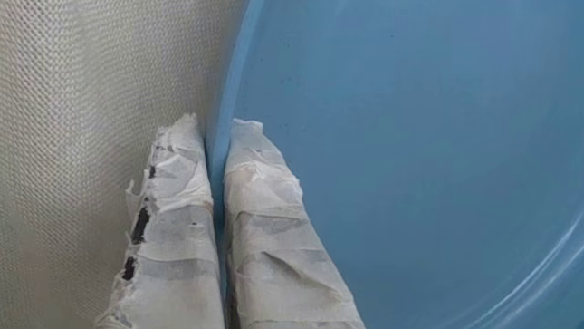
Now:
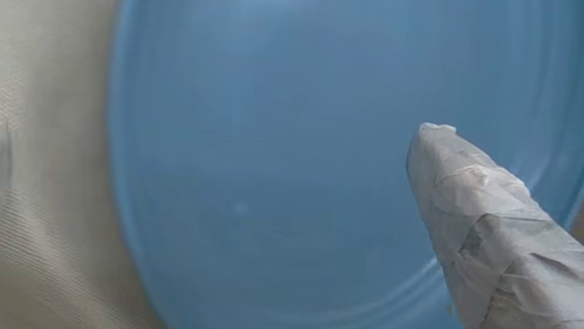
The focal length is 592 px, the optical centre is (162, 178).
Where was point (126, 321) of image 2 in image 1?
out of view
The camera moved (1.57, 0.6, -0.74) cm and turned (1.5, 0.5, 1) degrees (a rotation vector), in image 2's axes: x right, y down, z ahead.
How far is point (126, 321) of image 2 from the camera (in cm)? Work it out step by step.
Match in image 1: out of view, so can't triangulate
Estimated depth ≈ 15.4 cm
